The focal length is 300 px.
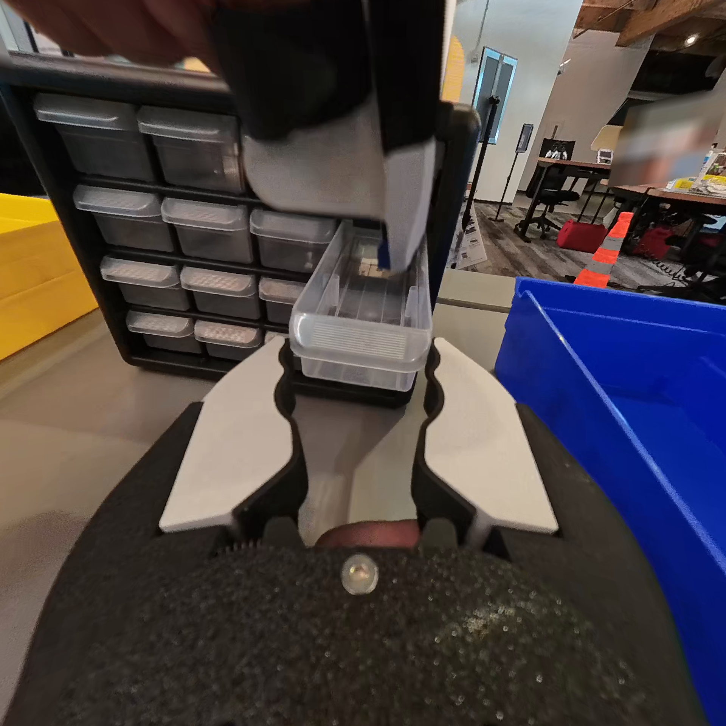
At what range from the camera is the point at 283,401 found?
95 mm

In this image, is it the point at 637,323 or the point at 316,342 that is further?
the point at 637,323

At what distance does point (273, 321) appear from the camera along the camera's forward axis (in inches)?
9.88

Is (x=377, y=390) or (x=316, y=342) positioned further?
(x=377, y=390)

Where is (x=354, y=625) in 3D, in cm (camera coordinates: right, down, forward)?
(-0.1, 3.8, 4.4)

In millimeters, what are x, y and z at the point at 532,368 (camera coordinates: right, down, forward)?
(136, 5, 244)

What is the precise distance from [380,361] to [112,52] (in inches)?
4.97

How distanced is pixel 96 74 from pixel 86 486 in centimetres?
23.8

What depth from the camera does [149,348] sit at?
283mm

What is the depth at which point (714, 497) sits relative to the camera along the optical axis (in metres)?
0.235

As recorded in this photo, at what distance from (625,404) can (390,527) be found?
0.941ft

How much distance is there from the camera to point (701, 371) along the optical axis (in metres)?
0.303

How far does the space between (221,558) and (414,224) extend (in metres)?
0.109

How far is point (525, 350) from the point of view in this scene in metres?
0.262

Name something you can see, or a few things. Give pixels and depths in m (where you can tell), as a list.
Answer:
- yellow bin (35, 267): 0.285 m
- cabinet (92, 246): 0.221 m
- cube (383, 251)
- blue bin (613, 377): 0.335 m
- grey table (78, 412): 0.242 m

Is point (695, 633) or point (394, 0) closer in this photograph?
point (394, 0)

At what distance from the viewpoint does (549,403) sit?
0.699 ft

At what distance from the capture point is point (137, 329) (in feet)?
0.839
